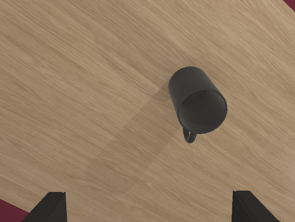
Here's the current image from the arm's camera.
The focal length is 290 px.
Can you tell how far the mug at (198,105) is from the camera?
=> roughly 497 mm
Distance of the surface at (15,207) from the lens?
=> roughly 1551 mm
What distance is the surface at (8,46) from the camera at?
=> roughly 452 mm
From the camera, how far is the surface at (53,106)?
=> roughly 499 mm
How much is the distance from the mug at (198,105) to the surface at (8,46)?
=> roughly 318 mm
depth from camera for the surface at (192,4)
=> roughly 442 mm
